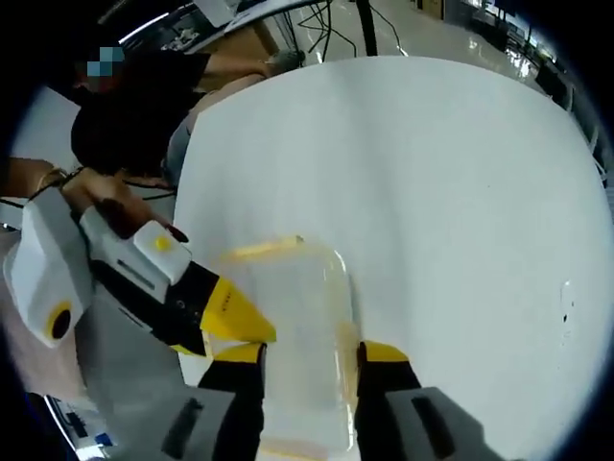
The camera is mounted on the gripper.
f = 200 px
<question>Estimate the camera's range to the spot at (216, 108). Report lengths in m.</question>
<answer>0.307 m or so.</answer>
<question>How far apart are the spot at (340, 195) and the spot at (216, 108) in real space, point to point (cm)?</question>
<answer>Roughly 33.2 cm in a straight line.</answer>
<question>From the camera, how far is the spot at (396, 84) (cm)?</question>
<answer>It's roughly 21.4 cm from the lens.</answer>
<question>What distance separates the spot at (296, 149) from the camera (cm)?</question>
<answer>Estimated at 22.8 cm.</answer>
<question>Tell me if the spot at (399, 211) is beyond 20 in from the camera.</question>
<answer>No.</answer>
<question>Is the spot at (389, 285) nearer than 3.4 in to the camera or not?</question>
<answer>No.</answer>
